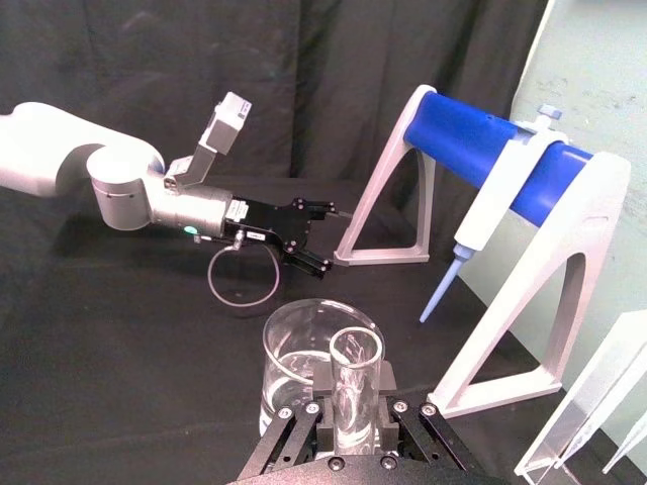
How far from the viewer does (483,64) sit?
866mm

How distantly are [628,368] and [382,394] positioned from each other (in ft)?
0.82

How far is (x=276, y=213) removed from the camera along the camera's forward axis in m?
0.48

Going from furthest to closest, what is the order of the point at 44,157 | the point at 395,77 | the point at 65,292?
1. the point at 395,77
2. the point at 65,292
3. the point at 44,157

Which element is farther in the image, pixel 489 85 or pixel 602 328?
pixel 489 85

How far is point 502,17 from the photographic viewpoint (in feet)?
2.71

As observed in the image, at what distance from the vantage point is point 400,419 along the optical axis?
0.14 m

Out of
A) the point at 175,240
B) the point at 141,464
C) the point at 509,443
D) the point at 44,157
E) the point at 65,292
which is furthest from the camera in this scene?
the point at 175,240

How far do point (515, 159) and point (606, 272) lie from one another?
1.742 ft

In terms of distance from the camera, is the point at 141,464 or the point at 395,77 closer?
the point at 141,464

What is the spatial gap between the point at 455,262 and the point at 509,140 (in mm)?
130

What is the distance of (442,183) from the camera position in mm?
1003

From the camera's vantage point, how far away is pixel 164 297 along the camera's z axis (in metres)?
0.50

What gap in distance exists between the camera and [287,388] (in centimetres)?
28.4

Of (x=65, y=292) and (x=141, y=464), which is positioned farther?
(x=65, y=292)

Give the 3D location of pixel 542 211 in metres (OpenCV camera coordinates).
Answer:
(0.191, -0.028, 0.344)

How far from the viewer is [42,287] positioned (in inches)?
19.09

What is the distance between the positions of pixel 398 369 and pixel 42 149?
18.25 inches

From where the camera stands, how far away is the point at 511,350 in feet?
1.72

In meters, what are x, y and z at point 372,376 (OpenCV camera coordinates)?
(0.017, 0.045, 0.134)

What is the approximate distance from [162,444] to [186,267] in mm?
268

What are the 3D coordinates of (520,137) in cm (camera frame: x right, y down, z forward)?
(17.1, -9.1, 34.3)

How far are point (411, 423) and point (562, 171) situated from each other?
29.3 centimetres
